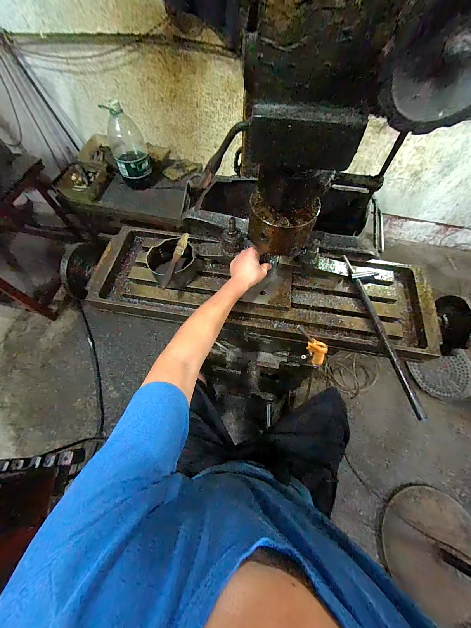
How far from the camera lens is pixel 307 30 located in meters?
0.200

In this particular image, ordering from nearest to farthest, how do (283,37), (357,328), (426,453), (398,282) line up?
(283,37)
(357,328)
(398,282)
(426,453)

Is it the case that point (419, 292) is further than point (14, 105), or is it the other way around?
point (14, 105)

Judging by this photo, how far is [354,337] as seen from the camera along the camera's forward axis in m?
0.523

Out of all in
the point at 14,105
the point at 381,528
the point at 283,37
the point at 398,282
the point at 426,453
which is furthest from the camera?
the point at 14,105

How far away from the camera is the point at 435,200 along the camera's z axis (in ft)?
4.997

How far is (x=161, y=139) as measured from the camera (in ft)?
4.944

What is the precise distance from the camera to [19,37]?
1213 millimetres

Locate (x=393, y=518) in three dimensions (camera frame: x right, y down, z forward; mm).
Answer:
(733, 945, 1089)

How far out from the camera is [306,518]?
305 millimetres

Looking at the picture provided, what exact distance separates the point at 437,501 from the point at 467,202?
1691 mm

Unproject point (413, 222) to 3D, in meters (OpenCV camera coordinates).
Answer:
(1.274, -0.651, 1.687)

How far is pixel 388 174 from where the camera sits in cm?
141.6

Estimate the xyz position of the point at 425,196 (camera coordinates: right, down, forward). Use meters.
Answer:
(1.221, -0.751, 1.512)

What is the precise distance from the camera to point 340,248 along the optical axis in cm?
60.6

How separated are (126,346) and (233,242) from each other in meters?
1.176

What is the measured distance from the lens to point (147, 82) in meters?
1.268

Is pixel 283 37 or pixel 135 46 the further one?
pixel 135 46

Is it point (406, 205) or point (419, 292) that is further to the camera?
point (406, 205)

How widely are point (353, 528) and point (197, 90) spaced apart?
229.7cm

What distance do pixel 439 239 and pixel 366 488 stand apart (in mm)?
1731

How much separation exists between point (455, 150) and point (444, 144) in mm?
73

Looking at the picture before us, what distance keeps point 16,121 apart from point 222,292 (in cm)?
198.2
